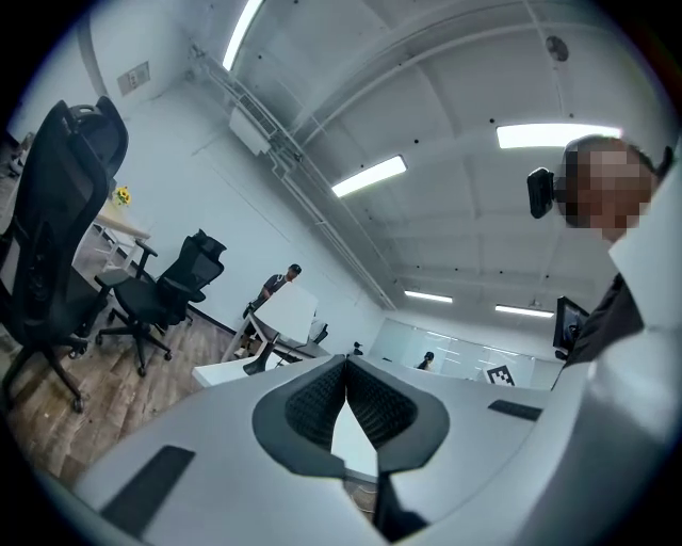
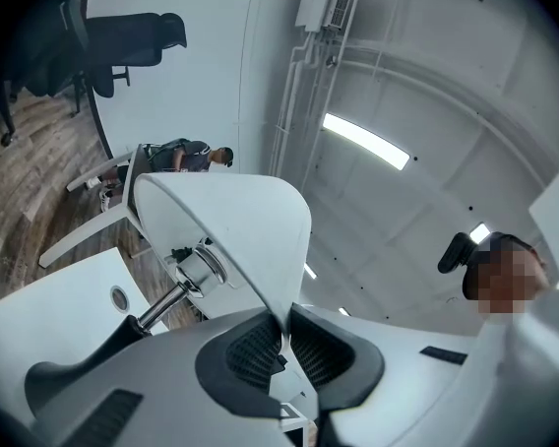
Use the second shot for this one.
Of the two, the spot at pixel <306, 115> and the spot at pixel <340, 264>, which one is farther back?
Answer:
The spot at pixel <340, 264>, I'd say.
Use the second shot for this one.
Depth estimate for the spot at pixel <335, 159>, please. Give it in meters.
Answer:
That's 2.86 metres.
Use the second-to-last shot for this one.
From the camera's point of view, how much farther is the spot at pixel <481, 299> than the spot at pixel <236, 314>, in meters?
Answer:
The gap is 0.92 metres.
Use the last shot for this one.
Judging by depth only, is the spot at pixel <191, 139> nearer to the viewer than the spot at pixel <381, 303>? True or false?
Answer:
true
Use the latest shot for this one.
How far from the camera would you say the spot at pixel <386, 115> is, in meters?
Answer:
About 1.70 metres.
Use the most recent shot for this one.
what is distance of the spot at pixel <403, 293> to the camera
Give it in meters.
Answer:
That's 2.44 metres.
